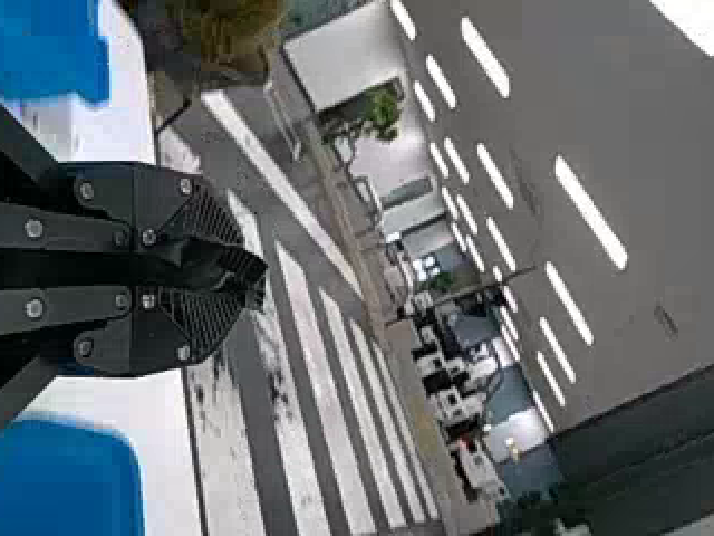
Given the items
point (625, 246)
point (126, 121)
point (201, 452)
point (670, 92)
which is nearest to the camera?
point (126, 121)

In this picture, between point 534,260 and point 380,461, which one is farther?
point 534,260

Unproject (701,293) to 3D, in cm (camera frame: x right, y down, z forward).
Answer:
(237.9, 17.8, 314.6)

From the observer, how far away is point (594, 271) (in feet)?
16.510

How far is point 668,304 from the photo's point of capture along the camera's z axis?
366.6 cm

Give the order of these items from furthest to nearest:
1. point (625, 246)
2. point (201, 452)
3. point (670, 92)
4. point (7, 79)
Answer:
point (625, 246) → point (670, 92) → point (201, 452) → point (7, 79)

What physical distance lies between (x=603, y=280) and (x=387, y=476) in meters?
2.952

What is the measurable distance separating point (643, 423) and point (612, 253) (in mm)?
3326

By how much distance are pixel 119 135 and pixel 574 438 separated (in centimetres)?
139.5

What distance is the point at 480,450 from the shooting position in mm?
8934

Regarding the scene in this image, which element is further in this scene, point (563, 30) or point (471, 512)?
point (471, 512)

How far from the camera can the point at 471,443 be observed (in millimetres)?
8951

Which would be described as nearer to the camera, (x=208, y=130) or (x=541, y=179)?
(x=208, y=130)

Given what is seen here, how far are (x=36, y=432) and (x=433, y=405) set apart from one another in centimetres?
927.7

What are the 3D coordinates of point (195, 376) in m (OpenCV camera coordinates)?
(-0.659, 0.444, 2.043)

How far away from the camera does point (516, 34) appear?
4420 millimetres

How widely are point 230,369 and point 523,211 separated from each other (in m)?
5.328

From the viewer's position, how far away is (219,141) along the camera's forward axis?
3758 millimetres

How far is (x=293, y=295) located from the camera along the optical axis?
3.819 meters

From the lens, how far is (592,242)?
4.748 metres

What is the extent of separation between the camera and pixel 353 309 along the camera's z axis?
6.065m

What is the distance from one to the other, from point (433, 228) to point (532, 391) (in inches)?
190.06

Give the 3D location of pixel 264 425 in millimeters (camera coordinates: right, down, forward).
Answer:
(-454, 780, 2445)
